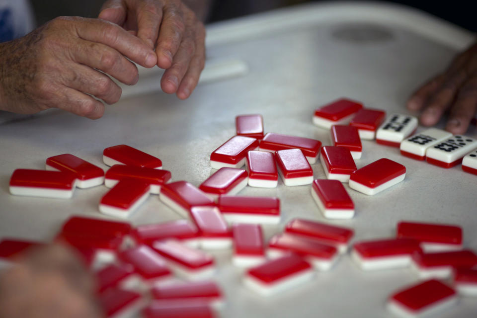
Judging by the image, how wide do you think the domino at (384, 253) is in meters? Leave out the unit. 0.020
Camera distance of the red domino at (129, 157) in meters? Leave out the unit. 0.636
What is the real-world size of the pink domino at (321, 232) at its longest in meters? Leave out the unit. 0.047
